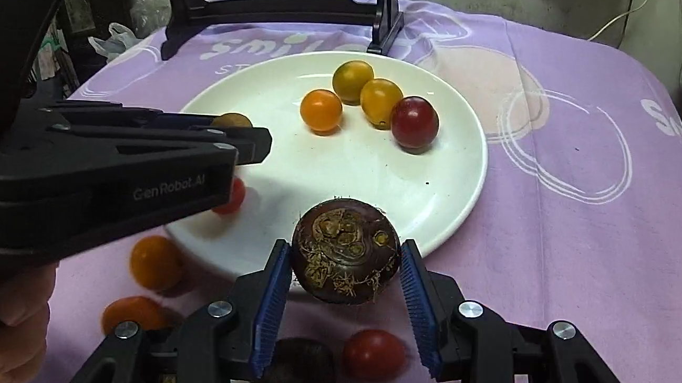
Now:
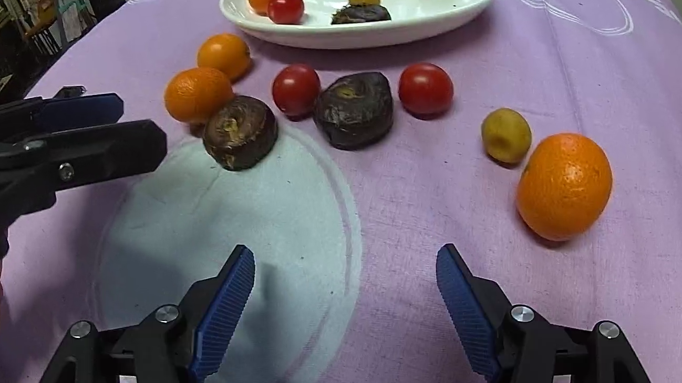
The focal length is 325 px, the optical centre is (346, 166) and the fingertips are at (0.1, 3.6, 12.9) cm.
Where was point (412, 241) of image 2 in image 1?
out of view
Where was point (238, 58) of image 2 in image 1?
[171, 269]
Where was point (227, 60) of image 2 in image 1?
[160, 273]
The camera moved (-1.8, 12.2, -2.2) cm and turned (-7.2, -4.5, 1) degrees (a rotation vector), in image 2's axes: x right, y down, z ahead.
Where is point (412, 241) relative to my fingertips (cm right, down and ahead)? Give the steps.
Same point in image 1: out of view, so can't triangulate
Estimated depth ≈ 13.4 cm
Right of the camera = (x − centre x) × depth ÷ focal length = (412 − 346) × 13.4 ÷ 325 = 2.7 cm
Down from the camera = (y − centre y) × depth ÷ focal length = (241 − 166) × 13.4 ÷ 325 = 3.1 cm
Offset = (right, down, depth) − fingertips = (2.7, 3.1, 13.4) − (0.1, 3.6, 12.9) = (2.6, -0.5, 0.5) cm
Is that point where the fingertips would close? maybe
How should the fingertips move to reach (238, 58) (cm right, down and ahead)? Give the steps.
Same point in image 1: (171, 269)
Lens distortion: too large to triangulate
Estimated depth ≈ 21.1 cm
Right of the camera ≈ -7.6 cm
Down from the camera ≈ -7.6 cm
Offset = (right, down, depth) − fingertips = (-7.6, -7.6, 21.1) − (0.1, 3.6, 12.9) = (-7.7, -11.2, 8.2) cm
Is that point where the fingertips would close? no
